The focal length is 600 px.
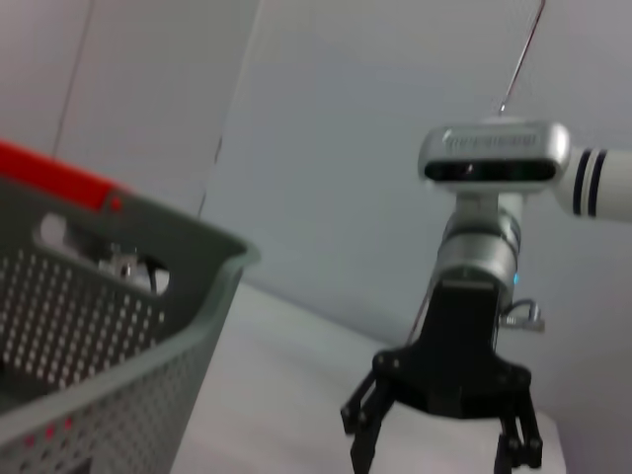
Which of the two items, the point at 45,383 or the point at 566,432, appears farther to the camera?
the point at 566,432

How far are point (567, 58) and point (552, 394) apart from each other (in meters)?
0.453

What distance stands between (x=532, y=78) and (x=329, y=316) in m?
0.441

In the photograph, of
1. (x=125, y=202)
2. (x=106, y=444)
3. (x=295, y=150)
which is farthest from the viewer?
(x=295, y=150)

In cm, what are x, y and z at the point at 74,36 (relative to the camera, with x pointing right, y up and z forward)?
(-21.8, 19.1, 56.6)

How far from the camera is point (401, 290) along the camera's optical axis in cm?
88.3

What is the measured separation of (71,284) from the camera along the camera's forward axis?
43.6 centimetres

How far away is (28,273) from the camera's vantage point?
443 millimetres

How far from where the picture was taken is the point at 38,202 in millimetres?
436

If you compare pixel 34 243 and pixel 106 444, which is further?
pixel 34 243

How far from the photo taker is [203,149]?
0.904 m

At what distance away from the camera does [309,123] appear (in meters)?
0.902

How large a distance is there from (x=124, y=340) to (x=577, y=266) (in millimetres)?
624

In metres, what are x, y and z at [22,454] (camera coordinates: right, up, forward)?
(-0.099, -0.074, 0.209)

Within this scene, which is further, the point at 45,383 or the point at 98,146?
the point at 98,146

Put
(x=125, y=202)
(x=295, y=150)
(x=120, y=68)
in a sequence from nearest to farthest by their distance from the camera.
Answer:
1. (x=125, y=202)
2. (x=120, y=68)
3. (x=295, y=150)

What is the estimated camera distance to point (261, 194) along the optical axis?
938mm

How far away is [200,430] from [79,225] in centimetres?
20.3

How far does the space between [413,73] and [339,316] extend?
0.371 m

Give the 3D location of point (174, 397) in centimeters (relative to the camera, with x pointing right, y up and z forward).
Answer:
(-7.4, -8.6, 33.0)

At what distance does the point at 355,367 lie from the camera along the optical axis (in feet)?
2.493

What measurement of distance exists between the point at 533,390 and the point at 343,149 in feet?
1.428

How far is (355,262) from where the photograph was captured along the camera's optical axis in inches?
35.45
